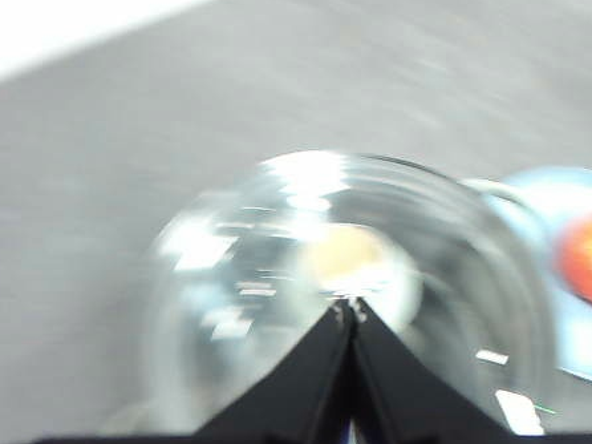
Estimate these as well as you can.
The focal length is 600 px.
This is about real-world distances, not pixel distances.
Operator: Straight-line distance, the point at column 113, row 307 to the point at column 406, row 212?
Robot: 27.5 centimetres
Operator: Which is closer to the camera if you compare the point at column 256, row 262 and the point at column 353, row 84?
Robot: The point at column 256, row 262
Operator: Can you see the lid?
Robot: Yep
